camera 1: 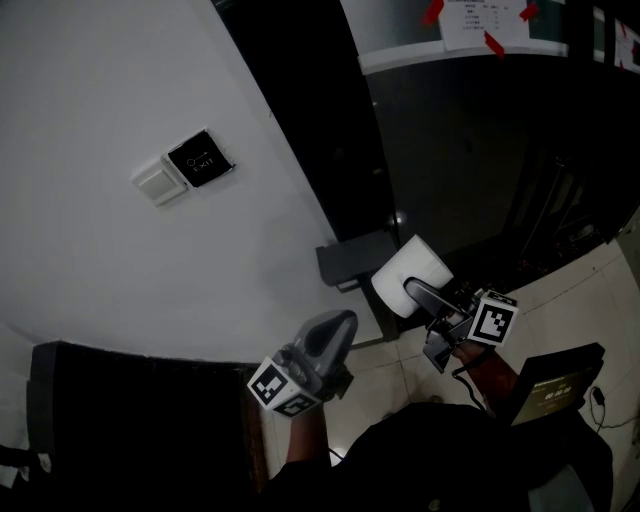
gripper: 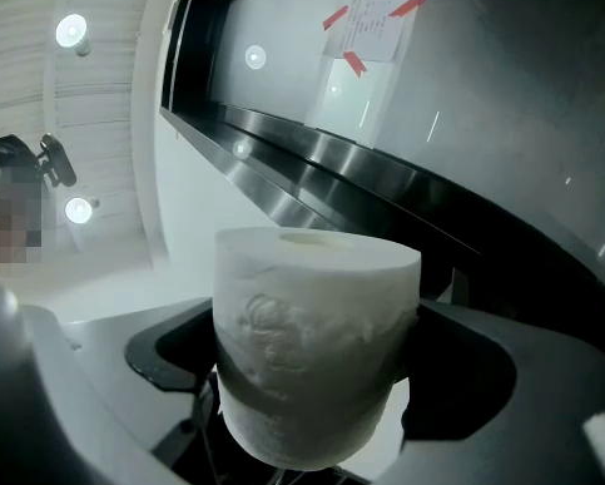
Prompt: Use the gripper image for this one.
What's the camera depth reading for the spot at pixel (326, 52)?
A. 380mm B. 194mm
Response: A. 380mm

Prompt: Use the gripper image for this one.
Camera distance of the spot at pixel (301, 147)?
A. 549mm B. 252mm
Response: A. 549mm

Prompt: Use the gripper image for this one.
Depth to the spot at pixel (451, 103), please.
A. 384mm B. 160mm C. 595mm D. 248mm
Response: D. 248mm

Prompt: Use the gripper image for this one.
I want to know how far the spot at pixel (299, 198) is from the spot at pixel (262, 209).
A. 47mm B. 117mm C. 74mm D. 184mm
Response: B. 117mm

